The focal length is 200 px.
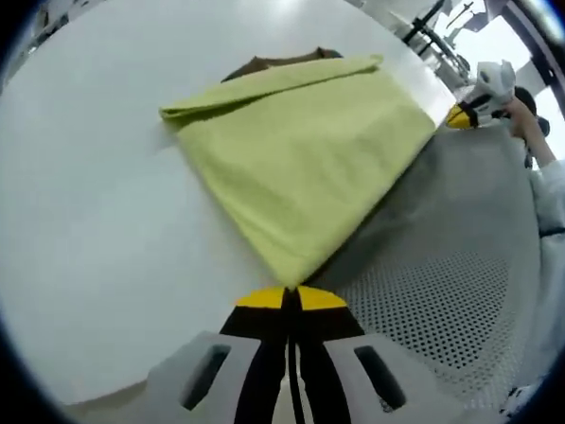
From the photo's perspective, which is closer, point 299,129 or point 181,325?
point 181,325

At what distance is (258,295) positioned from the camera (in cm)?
9.9

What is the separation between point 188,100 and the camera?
143mm

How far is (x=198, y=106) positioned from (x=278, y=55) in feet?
0.50

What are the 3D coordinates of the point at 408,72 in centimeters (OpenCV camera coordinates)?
(31.7, -35.0, 34.0)

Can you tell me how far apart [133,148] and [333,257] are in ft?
0.65

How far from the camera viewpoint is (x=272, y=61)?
19.8 centimetres

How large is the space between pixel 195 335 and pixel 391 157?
0.812 ft

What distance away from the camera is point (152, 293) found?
112mm

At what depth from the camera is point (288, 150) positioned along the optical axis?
15.7 cm

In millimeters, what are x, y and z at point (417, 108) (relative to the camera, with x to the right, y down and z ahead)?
(223, -169, 244)

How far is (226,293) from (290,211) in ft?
0.24

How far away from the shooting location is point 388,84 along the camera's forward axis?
255mm

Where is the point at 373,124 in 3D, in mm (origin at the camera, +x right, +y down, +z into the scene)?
(103, -99, 197)

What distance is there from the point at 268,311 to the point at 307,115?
16.9cm

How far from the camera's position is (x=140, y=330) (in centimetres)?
10.1

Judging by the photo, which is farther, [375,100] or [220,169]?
[375,100]

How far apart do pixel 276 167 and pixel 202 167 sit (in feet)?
0.19

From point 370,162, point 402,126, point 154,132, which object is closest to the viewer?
point 154,132

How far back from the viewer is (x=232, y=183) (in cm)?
14.2

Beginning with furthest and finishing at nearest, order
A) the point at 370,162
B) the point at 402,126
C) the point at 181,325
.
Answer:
the point at 402,126
the point at 370,162
the point at 181,325

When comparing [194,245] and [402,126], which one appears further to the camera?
[402,126]

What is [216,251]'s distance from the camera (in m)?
0.13
